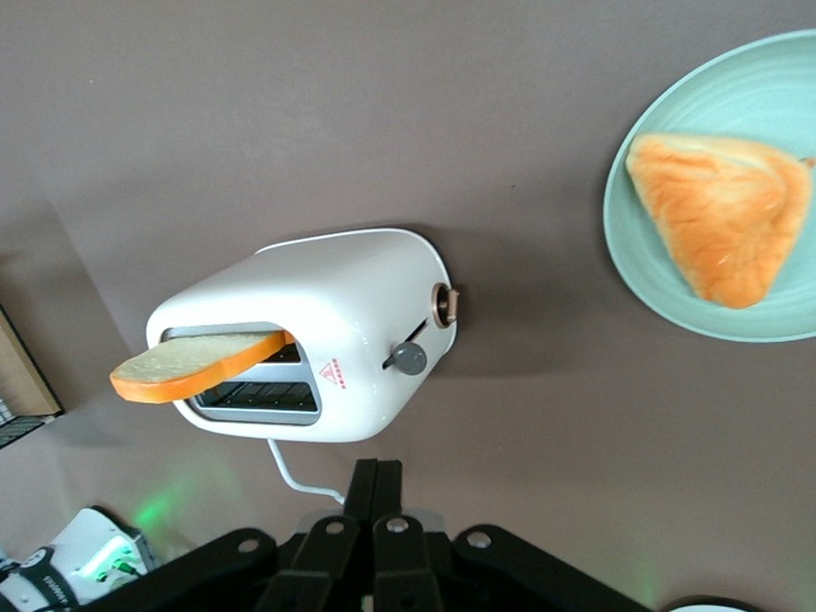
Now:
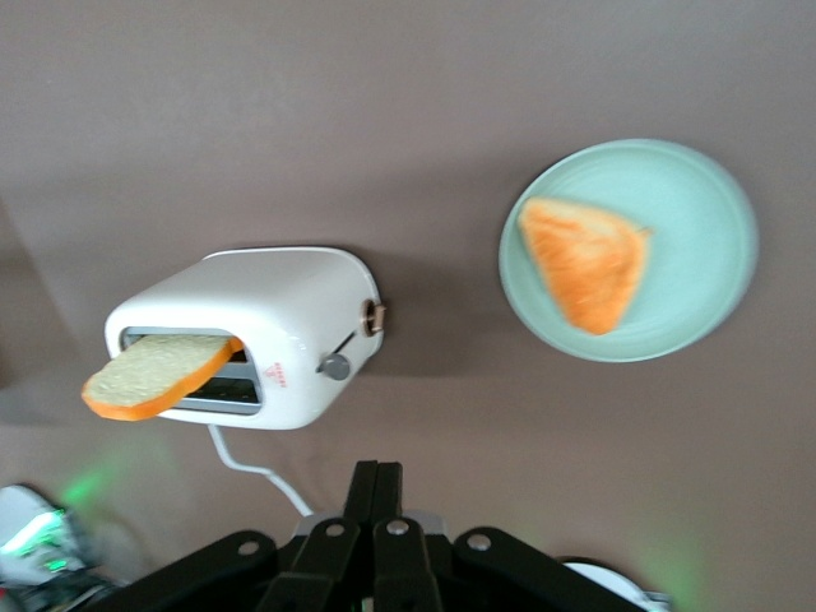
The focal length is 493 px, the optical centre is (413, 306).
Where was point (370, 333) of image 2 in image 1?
[443, 323]
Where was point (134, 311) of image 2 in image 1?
[177, 309]
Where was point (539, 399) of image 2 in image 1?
[659, 397]
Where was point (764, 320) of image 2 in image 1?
out of view
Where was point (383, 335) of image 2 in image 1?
[457, 328]
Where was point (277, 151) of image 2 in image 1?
[326, 121]
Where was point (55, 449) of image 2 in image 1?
[122, 471]
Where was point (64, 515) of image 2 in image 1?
[135, 539]
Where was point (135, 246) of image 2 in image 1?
[184, 249]
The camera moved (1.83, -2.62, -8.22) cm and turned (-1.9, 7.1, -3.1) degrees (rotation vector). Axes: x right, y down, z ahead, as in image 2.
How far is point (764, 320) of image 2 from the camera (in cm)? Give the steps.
Same point in image 1: out of view, so can't triangulate
Depth: about 42.7 cm
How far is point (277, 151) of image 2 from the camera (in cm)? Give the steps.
Same point in image 1: (326, 121)
Lens distortion: small
Corrected for the turn = (326, 121) rotated by (1.9, -7.1, 3.1) degrees = (271, 90)
Parallax in y = 90 - 151 = -61 px
Pixels from centre = 90 - 306 = -216 px
Depth = (focal length * move down - pixels from centre * move ahead) / parallax = (493 * (-2.62) - (-216) * (-8.22)) / (-61) = (-1291.66 - 1775.52) / (-61) = -3067.18 / (-61) = 50.3 cm
